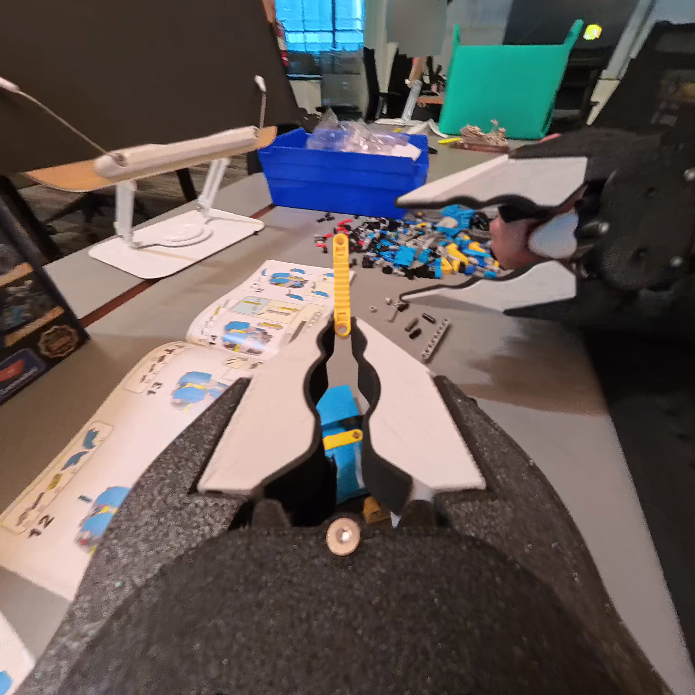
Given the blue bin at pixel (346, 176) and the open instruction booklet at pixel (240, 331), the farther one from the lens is the blue bin.
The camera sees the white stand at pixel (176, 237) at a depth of 17.7 inches.
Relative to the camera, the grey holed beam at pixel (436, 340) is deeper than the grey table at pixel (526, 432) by 2.6 inches.
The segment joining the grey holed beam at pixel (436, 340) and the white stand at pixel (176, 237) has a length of 16.5 inches.
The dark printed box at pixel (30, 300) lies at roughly 9.4 inches from the camera.
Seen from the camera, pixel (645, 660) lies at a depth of 1.6 inches.
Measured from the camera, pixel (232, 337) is 11.3 inches away.
